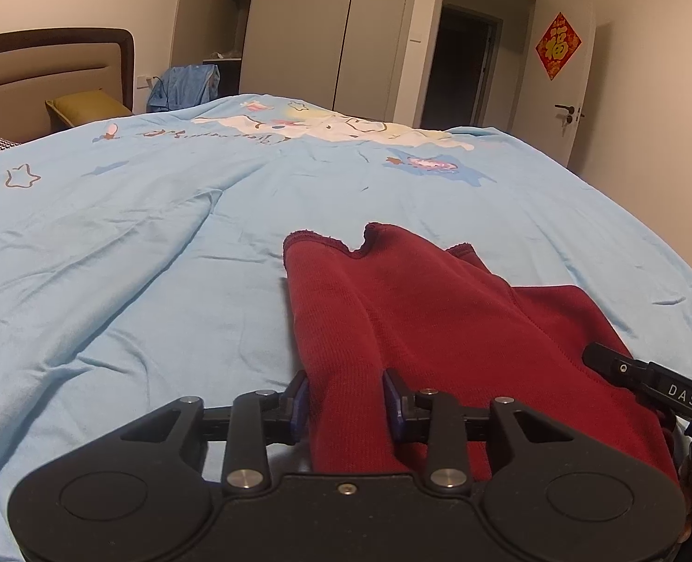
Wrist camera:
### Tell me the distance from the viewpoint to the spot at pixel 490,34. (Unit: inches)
124.5 in.

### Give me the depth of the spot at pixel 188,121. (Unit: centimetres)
99.3 cm.

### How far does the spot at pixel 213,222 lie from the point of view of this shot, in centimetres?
34.5 cm.

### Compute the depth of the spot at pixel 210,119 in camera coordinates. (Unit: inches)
42.4 in.

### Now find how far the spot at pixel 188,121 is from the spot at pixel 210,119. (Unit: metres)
0.103 m.

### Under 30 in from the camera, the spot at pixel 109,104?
No.

